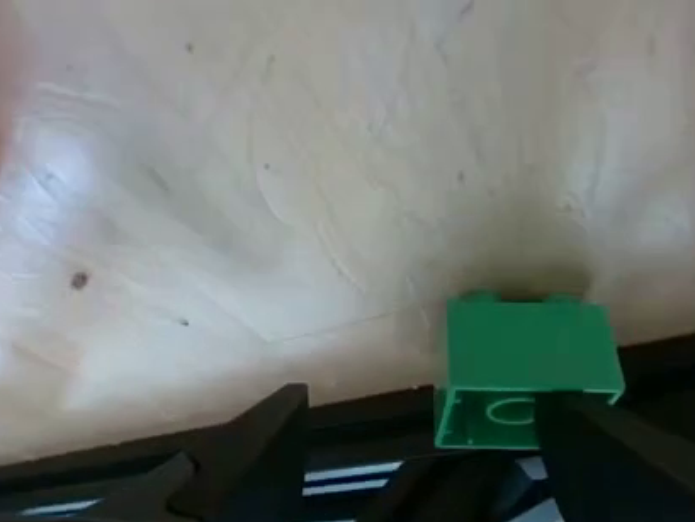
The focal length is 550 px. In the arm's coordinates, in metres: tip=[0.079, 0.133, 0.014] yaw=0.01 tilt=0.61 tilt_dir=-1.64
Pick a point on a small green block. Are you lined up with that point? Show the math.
Small green block: at (525, 371)
Spot straight below the gripper: (421, 303)
Gap right in the image ≈ 0.018 m
Gap up in the image ≈ 0.010 m, ignoring height (the point only appears below the landing spot because of the viewpoint)
Image right, in the arm's axes = (cos(yaw), sin(yaw)) = (cos(0.01), sin(0.01)) = (1.000, 0.010)
Image up, in the arm's axes = (-sin(yaw), cos(yaw)) = (-0.010, 1.000)
Move = gap right × image right + gap up × image up = 0.018 × (1.000, 0.010) + 0.010 × (-0.010, 1.000) = (0.018, 0.010) m
New position = tip + move = (0.079, 0.133) + (0.018, 0.010) = (0.097, 0.143) m
Length of the move = √(0.018² + 0.010²) = 0.021 m
Lined up (within 0.02 m)? 0.021 ≥ 0.02, so no
